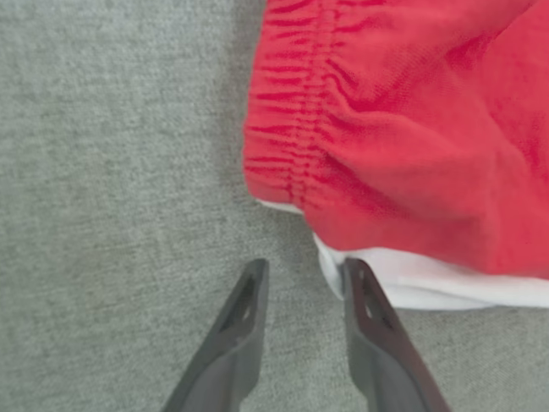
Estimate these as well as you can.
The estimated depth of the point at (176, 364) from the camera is 0.10 m.
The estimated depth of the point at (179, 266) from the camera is 0.09 m.
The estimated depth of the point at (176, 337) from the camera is 0.09 m.
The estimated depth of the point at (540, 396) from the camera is 0.14 m.
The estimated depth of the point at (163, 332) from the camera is 0.09 m.
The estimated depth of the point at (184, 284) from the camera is 0.10 m.
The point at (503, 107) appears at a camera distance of 0.12 m.
